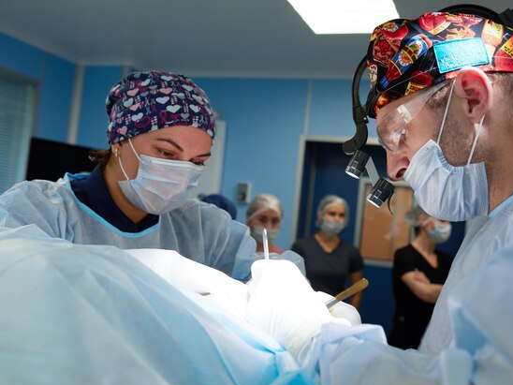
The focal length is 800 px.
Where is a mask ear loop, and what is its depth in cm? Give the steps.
Location: (446, 113)
Edges: (437, 143), (453, 82)
Size in the image = √((453 − 437)² + (143 − 82)²) = 63 px
Physical size ≈ 7.7 cm
Distance = focal length × physical size ÷ size in the image = 800 × 7.7 ÷ 63 = 97.8 cm
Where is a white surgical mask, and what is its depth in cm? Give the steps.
Location: (448, 182)
Edges: (424, 144), (472, 217)
Size in the image = √((472 − 424)² + (217 − 144)²) = 87 px
Physical size ≈ 11.1 cm
Distance = focal length × physical size ÷ size in the image = 800 × 11.1 ÷ 87 = 102.1 cm
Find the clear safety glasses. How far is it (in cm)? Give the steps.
Location: (403, 118)
Edges: (379, 142), (443, 81)
Size in the image = √((443 − 379)² + (142 − 81)²) = 88 px
Physical size ≈ 11.2 cm
Distance = focal length × physical size ÷ size in the image = 800 × 11.2 ÷ 88 = 101.8 cm
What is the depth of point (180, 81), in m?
1.288
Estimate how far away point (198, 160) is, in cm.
133.6
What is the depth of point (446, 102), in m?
0.986
